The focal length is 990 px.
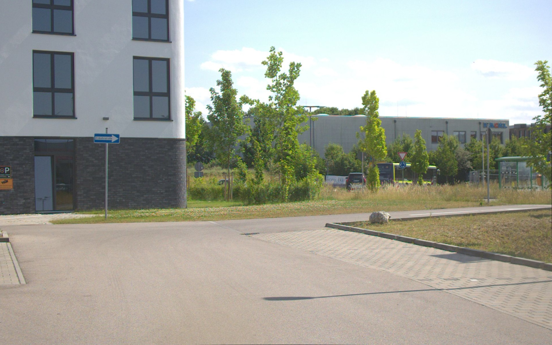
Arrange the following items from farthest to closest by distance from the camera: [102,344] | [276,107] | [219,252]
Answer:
[276,107]
[219,252]
[102,344]

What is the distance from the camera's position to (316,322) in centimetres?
1004

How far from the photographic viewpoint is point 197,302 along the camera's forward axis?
1163 centimetres

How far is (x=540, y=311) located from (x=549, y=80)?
13093mm

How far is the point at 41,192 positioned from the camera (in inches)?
1457

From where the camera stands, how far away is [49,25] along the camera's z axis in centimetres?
3773

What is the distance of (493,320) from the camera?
1034 centimetres

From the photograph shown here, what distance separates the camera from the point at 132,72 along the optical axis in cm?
3907

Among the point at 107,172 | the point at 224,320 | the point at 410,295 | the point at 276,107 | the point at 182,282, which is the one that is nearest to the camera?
the point at 224,320

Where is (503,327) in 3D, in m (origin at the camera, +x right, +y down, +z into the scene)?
(2.29, 1.57, 9.84)

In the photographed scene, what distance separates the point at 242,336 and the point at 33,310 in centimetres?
281

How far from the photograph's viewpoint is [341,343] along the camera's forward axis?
8.86 metres

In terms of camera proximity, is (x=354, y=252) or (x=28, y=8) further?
(x=28, y=8)

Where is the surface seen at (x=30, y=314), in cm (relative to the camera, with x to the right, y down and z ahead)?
(-260, 154, 1049)

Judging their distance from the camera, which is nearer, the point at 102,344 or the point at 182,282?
the point at 102,344

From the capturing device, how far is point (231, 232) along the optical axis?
26.5m

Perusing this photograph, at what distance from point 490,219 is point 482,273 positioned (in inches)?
488

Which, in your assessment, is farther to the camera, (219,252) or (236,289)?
(219,252)

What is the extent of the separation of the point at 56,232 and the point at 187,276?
11.7 metres

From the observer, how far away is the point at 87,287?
12972 mm

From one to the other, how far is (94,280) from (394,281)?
14.0 feet

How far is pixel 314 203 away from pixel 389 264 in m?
21.6

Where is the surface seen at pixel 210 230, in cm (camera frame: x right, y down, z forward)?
(-172, 166, 2665)
